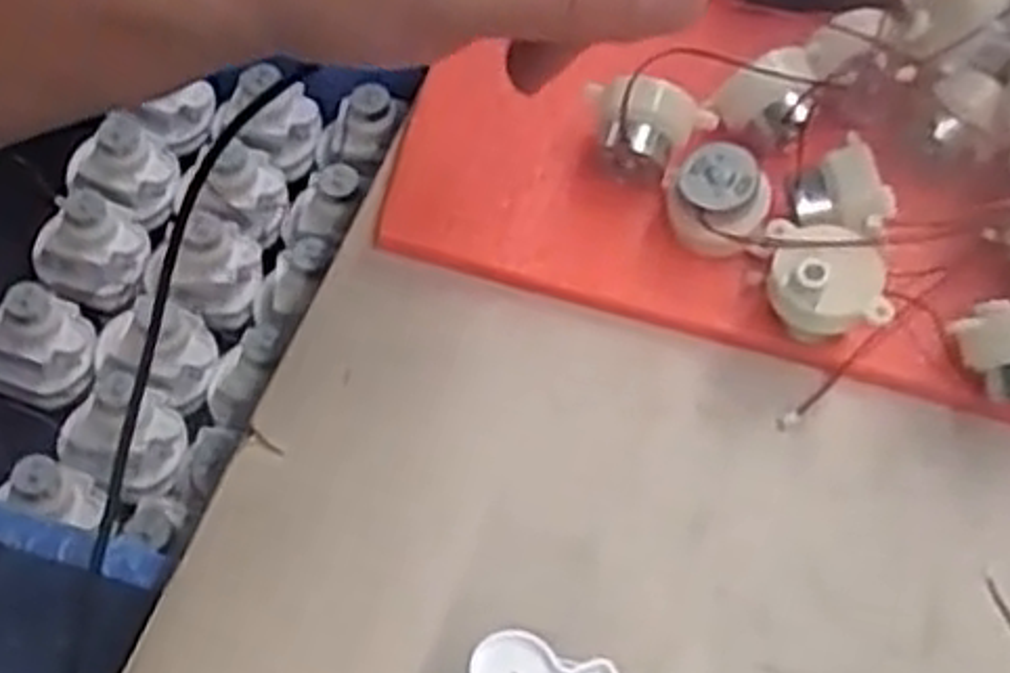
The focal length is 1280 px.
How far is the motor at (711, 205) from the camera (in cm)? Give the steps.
Edge pixels: (717, 140), (717, 258)
Actual size ≈ 3.7 cm
Apparent size = 258 − 140 = 118 px
Distance = focal length × actual size ÷ apparent size = 1280 × 3.7 ÷ 118 = 40.1 cm
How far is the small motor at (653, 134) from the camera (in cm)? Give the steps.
Edge pixels: (594, 125), (715, 125)
Actual size ≈ 4.0 cm
Apparent size = 715 − 594 = 121 px
Distance = focal length × actual size ÷ apparent size = 1280 × 4.0 ÷ 121 = 42.3 cm
